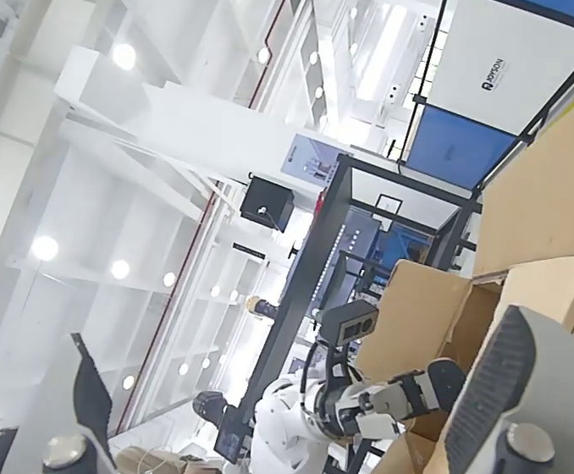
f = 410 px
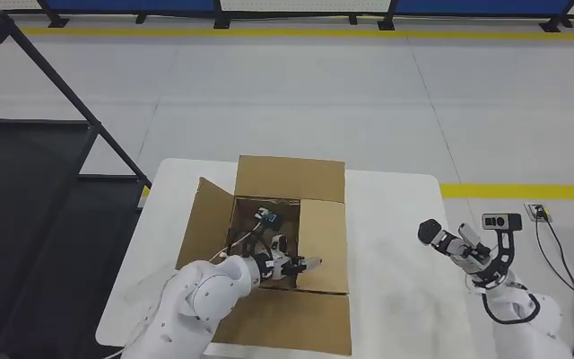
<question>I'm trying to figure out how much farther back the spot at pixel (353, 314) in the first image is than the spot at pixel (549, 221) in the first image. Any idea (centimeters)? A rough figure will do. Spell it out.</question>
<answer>thirteen centimetres</answer>
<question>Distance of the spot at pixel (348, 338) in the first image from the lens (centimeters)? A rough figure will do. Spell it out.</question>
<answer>forty-four centimetres</answer>
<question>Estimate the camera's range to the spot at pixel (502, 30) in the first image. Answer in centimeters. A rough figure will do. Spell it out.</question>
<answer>two hundred seventy centimetres</answer>
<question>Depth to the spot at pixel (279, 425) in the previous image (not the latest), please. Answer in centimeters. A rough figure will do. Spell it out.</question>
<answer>fifty-two centimetres</answer>
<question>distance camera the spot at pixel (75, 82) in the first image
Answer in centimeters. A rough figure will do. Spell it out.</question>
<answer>three hundred eighty centimetres</answer>
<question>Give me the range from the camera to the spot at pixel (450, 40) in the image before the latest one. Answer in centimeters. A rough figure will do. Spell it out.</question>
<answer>three hundred two centimetres</answer>
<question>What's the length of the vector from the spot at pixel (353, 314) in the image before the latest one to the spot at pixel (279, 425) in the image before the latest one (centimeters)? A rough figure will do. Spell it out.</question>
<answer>twenty centimetres</answer>
